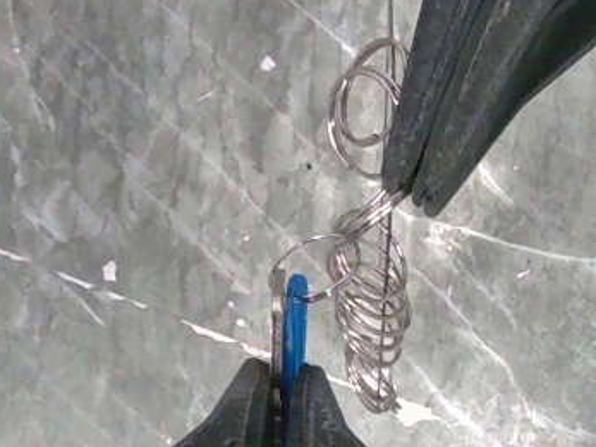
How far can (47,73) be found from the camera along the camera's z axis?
33.0 centimetres

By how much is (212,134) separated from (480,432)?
0.559 ft

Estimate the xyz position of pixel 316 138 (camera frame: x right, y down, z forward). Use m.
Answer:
(0.008, -0.036, 0.322)

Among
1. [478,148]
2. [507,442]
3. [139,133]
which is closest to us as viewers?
[478,148]

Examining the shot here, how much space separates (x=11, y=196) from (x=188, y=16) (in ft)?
0.36

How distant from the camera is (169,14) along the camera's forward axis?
0.33 meters

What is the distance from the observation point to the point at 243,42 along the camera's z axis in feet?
1.07

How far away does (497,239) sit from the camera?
31.3 centimetres

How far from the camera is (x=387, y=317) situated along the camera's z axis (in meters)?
0.31

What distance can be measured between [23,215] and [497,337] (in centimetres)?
21.0

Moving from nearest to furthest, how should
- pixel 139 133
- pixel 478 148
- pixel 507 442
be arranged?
pixel 478 148
pixel 507 442
pixel 139 133

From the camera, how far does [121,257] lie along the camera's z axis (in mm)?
320

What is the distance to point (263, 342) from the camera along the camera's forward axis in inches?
12.33

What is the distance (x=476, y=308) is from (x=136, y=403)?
0.15 meters

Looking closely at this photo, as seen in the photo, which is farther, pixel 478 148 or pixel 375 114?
pixel 375 114

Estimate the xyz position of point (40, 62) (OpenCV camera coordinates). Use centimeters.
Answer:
(-11.1, -6.9, 33.1)

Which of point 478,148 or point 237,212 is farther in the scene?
point 237,212

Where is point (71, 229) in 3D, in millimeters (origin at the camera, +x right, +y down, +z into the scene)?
(-97, 3, 322)

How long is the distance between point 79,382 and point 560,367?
205 millimetres

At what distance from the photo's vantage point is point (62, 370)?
316 millimetres

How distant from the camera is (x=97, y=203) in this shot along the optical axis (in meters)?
0.32

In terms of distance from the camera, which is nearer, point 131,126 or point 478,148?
point 478,148

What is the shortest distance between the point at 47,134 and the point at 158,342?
4.02 inches
